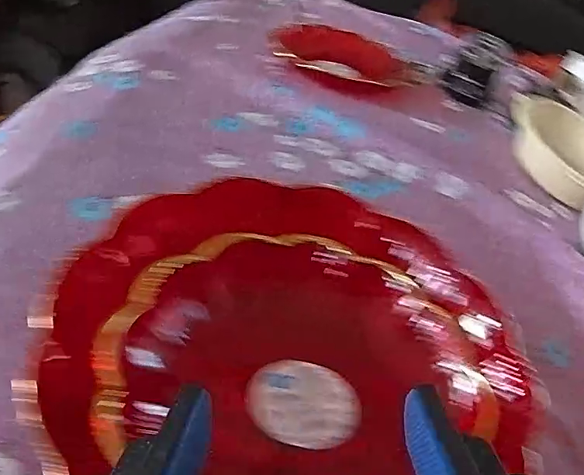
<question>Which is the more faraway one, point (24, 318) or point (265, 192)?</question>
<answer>Point (265, 192)</answer>
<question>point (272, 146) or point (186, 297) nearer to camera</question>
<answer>Point (186, 297)</answer>
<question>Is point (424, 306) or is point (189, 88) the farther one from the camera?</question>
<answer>Point (189, 88)</answer>
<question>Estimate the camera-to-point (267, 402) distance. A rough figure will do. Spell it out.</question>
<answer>Twenty centimetres</answer>
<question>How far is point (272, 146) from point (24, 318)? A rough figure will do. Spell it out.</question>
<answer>Twenty-three centimetres</answer>
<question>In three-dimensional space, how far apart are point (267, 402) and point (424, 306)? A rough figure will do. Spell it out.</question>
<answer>Nine centimetres</answer>
